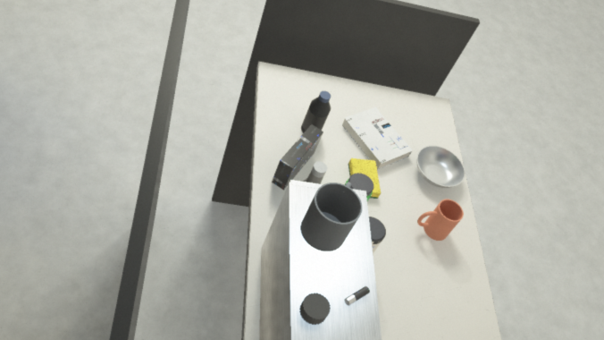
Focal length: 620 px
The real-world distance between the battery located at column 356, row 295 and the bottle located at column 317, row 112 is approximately 0.63m.
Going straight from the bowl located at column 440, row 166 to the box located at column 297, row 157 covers 0.46m.
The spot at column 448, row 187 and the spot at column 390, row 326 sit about 0.44m from each other.
